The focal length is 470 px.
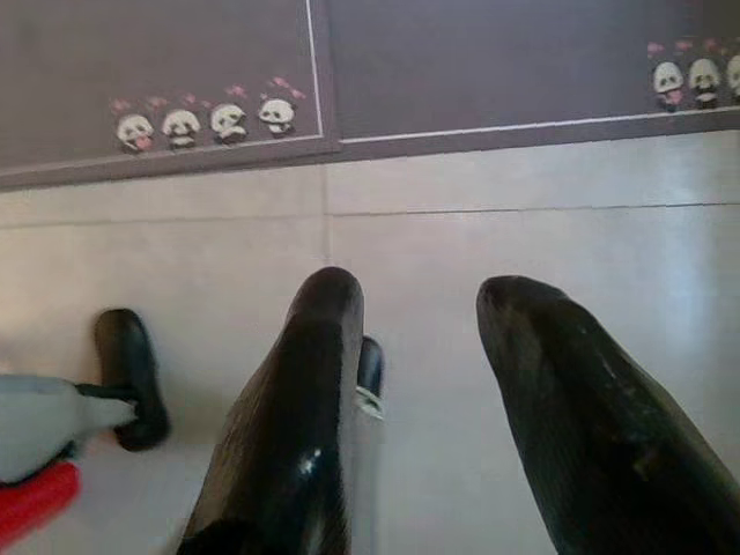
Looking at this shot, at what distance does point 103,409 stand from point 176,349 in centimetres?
10.8

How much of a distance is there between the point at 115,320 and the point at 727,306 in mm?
795

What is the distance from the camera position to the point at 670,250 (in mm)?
595

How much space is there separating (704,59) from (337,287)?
0.722m

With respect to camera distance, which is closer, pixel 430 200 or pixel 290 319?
pixel 290 319

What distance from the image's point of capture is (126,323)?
61.0 cm

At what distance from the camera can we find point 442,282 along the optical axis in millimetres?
605

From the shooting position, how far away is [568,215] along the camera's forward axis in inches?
23.61

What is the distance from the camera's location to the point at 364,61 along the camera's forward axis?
605 mm

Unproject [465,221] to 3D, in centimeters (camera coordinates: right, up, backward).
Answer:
(12.5, 6.7, -60.5)

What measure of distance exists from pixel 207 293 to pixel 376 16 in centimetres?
42.6

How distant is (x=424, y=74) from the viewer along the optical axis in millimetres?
604

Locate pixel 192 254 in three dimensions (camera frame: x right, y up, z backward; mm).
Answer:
(-236, 25, -621)

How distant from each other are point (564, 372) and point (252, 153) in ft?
1.977

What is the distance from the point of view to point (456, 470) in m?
0.598

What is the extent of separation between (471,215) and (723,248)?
32.6 cm

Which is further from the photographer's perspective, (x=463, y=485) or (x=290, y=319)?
(x=463, y=485)

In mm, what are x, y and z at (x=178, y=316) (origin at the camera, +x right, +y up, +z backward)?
(-256, -57, -623)

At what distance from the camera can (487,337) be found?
0.097 metres

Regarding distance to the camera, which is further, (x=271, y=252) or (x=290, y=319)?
(x=271, y=252)

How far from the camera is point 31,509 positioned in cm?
53.9
